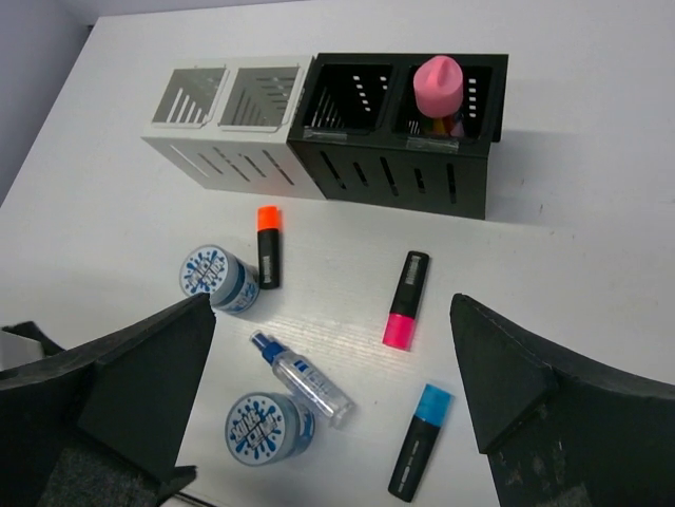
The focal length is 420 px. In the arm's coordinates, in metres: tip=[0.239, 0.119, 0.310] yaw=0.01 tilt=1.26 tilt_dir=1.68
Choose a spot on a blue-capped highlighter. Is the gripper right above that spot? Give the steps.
Blue-capped highlighter: pixel (435, 401)
Where the gripper would land: (430, 374)
Offset right in the image ~ 0.004 m
Offset up in the image ~ -0.026 m
Image right, in the arm's axes = (cos(yaw), sin(yaw)) = (cos(0.01), sin(0.01)) = (1.000, 0.010)
Image up, in the arm's axes = (-sin(yaw), cos(yaw)) = (-0.010, 1.000)
Move = offset right * image right + offset up * image up = 0.004 * (1.000, 0.010) + (-0.026) * (-0.010, 1.000) = (0.004, -0.026) m
New position = tip + move = (0.239, 0.119) + (0.004, -0.026) = (0.243, 0.093) m
Distance to move = sqrt(0.004**2 + (-0.026)**2) = 0.026 m
Lined up (within 0.02 m)? 0.026 >= 0.02, so no
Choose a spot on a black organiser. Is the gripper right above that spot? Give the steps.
Black organiser: pixel (357, 139)
Where the gripper would land: (430, 374)
Offset right in the image ~ -0.037 m
Offset up in the image ~ 0.194 m
Image right, in the arm's axes = (cos(yaw), sin(yaw)) = (cos(0.01), sin(0.01)) = (1.000, 0.010)
Image up, in the arm's axes = (-sin(yaw), cos(yaw)) = (-0.010, 1.000)
Move = offset right * image right + offset up * image up = -0.037 * (1.000, 0.010) + 0.194 * (-0.010, 1.000) = (-0.039, 0.194) m
New position = tip + move = (0.239, 0.119) + (-0.039, 0.194) = (0.200, 0.313) m
Distance to move = sqrt((-0.039)**2 + 0.194**2) = 0.198 m
Lined up (within 0.02 m)? 0.198 >= 0.02, so no
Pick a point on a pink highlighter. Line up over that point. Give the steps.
Pink highlighter: pixel (399, 330)
Where the gripper would land: (430, 374)
Offset right in the image ~ -0.027 m
Offset up in the image ~ 0.043 m
Image right, in the arm's axes = (cos(yaw), sin(yaw)) = (cos(0.01), sin(0.01)) = (1.000, 0.010)
Image up, in the arm's axes = (-sin(yaw), cos(yaw)) = (-0.010, 1.000)
Move = offset right * image right + offset up * image up = -0.027 * (1.000, 0.010) + 0.043 * (-0.010, 1.000) = (-0.027, 0.043) m
New position = tip + move = (0.239, 0.119) + (-0.027, 0.043) = (0.212, 0.162) m
Distance to move = sqrt((-0.027)**2 + 0.043**2) = 0.051 m
Lined up already (within 0.02 m)? 0.051 >= 0.02, so no
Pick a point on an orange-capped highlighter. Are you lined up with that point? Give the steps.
Orange-capped highlighter: pixel (268, 213)
Where the gripper would land: (430, 374)
Offset right in the image ~ -0.184 m
Offset up in the image ~ 0.194 m
Image right, in the arm's axes = (cos(yaw), sin(yaw)) = (cos(0.01), sin(0.01)) = (1.000, 0.010)
Image up, in the arm's axes = (-sin(yaw), cos(yaw)) = (-0.010, 1.000)
Move = offset right * image right + offset up * image up = -0.184 * (1.000, 0.010) + 0.194 * (-0.010, 1.000) = (-0.186, 0.192) m
New position = tip + move = (0.239, 0.119) + (-0.186, 0.192) = (0.053, 0.311) m
Distance to move = sqrt((-0.186)**2 + 0.192**2) = 0.267 m
Lined up (within 0.02 m)? 0.267 >= 0.02, so no
